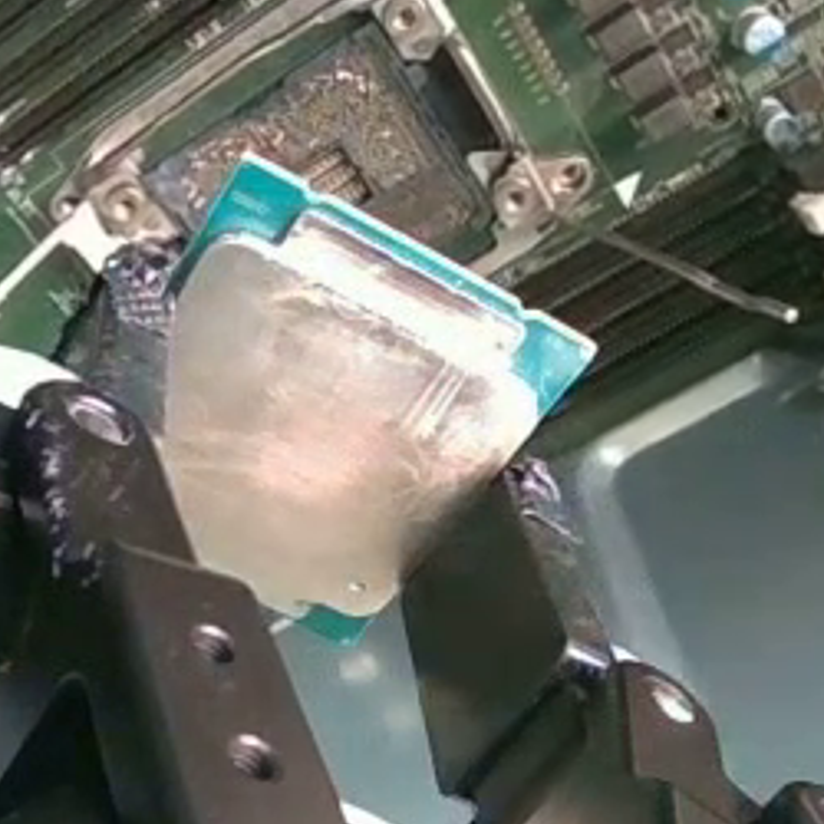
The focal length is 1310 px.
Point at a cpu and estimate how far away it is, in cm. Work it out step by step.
Location: (351, 423)
Edge pixels: (170, 326), (466, 492)
Span in pixels = √((466 - 170)² + (492 - 326)²) = 339 px
Real span ≈ 3.9 cm
Distance = focal length · real span / span in pixels = 1310 · 3.9 / 339 = 15.1 cm
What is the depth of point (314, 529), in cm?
15.5
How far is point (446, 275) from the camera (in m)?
0.139
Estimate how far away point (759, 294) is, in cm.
29.7
